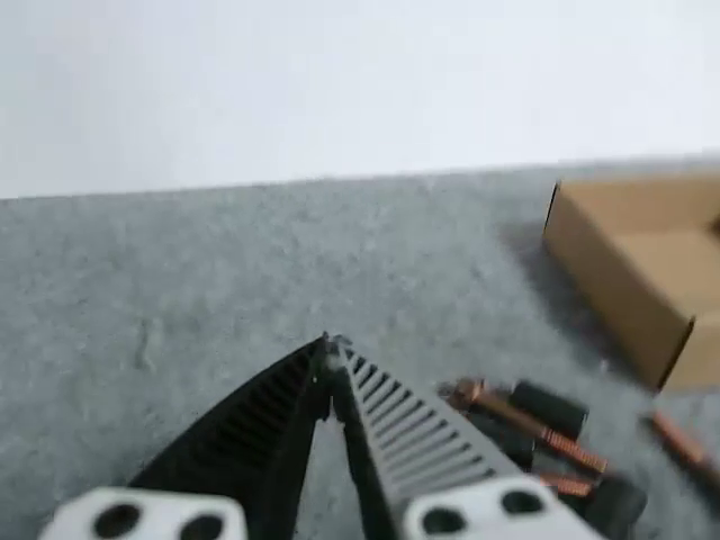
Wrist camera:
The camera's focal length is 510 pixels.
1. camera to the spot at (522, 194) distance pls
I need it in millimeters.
470 mm
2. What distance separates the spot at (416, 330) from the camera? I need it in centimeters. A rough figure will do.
32 cm
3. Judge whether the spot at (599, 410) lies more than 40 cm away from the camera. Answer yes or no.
no
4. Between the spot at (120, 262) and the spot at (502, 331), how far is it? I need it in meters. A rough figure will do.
0.28 m
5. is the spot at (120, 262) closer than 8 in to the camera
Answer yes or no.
no
